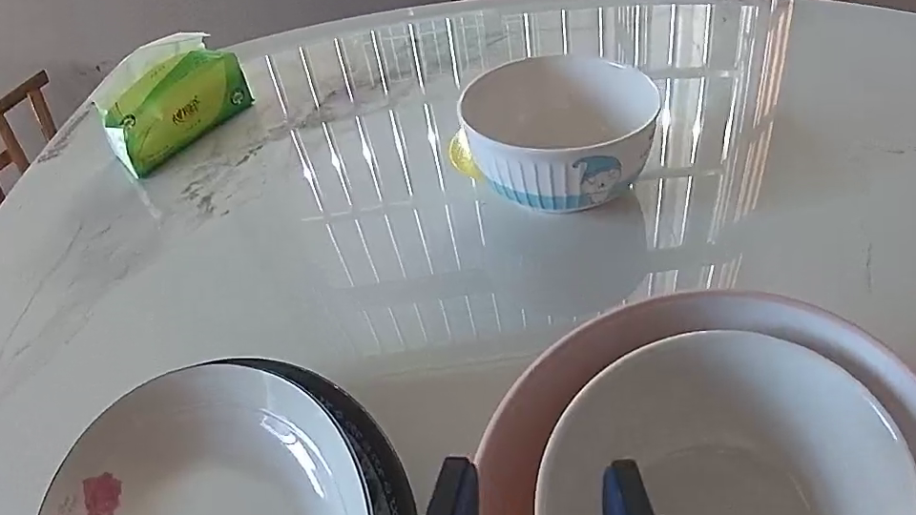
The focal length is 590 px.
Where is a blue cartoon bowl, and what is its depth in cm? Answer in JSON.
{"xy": [560, 131], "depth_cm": 36.8}
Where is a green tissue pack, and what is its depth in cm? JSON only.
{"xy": [168, 92], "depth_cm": 41.3}
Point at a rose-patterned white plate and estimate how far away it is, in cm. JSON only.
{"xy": [216, 492], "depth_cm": 22.1}
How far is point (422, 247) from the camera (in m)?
0.33
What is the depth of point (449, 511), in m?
0.10
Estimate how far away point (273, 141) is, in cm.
43.4
